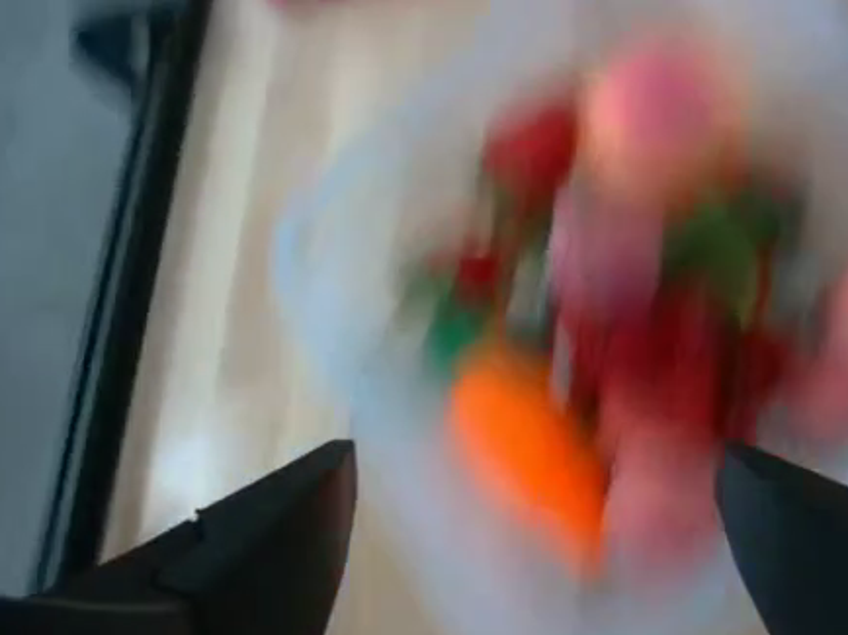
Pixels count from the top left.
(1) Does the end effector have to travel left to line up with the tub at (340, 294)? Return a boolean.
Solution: True
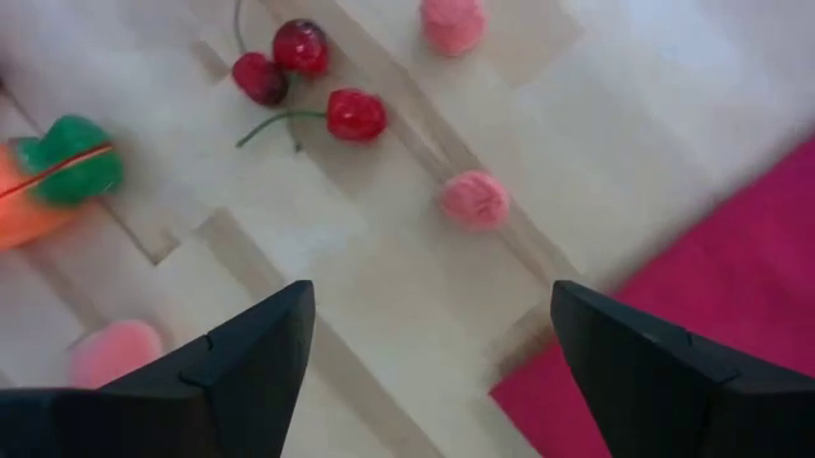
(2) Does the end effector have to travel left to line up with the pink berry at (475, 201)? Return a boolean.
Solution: False
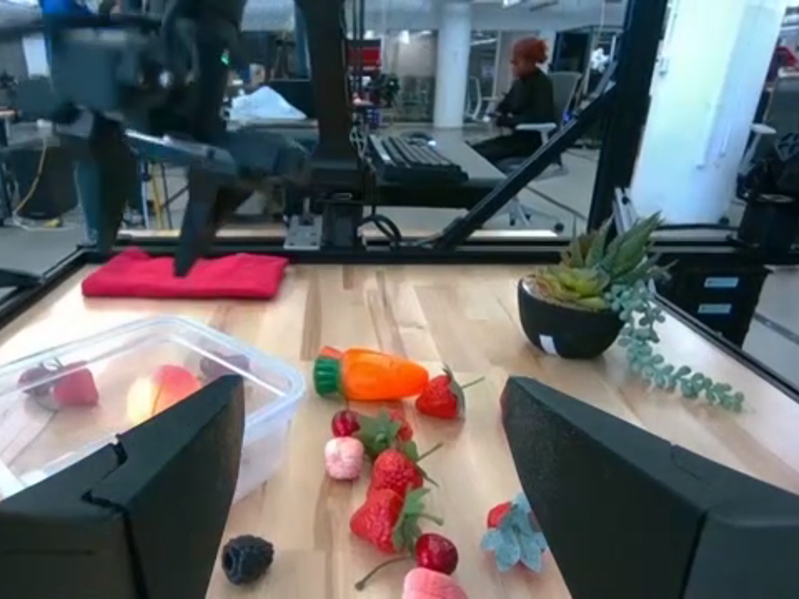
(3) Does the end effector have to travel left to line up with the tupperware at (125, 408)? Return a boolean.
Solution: True
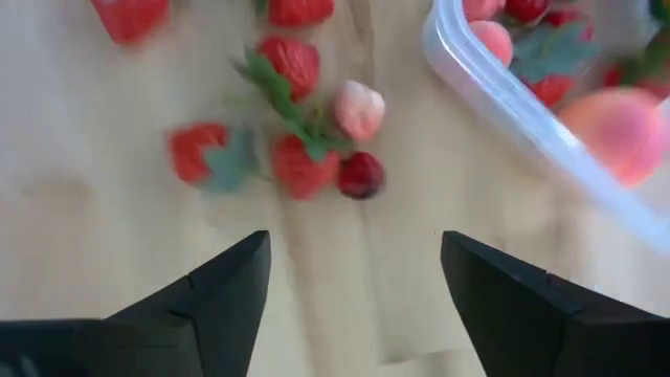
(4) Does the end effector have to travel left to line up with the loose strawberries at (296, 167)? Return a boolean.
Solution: True
